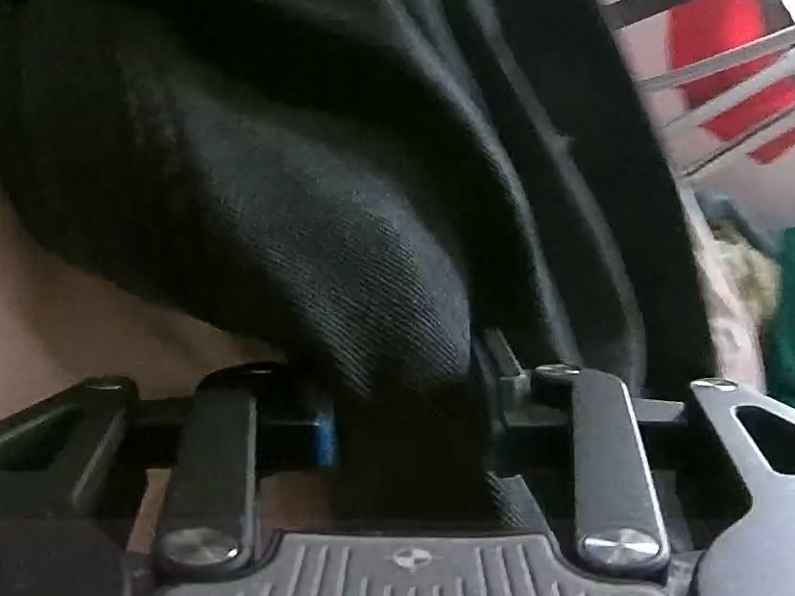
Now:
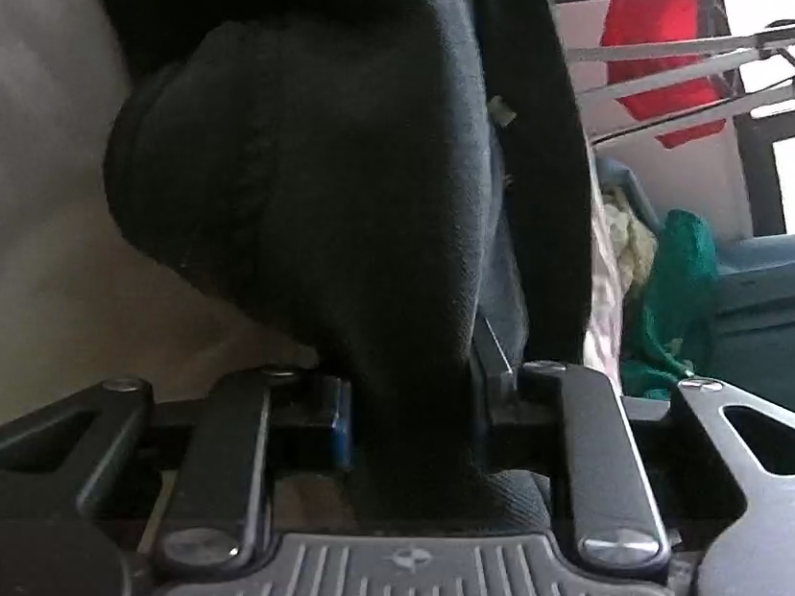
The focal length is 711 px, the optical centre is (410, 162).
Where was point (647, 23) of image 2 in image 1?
[710, 31]
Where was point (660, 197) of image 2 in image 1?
[769, 218]
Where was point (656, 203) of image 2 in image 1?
[767, 227]
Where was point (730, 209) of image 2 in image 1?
out of view
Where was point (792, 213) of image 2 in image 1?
out of view
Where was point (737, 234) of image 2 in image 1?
out of view
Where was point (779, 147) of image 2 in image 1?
out of view
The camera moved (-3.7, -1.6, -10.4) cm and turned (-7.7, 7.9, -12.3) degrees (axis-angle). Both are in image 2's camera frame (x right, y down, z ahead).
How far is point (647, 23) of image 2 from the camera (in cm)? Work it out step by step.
Match in image 1: (710, 31)
Lens distortion: too large to triangulate
Depth ≈ 142.9 cm
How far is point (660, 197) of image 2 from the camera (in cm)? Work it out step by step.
Match in image 1: (769, 218)
Lens distortion: too large to triangulate
Depth ≈ 181.6 cm
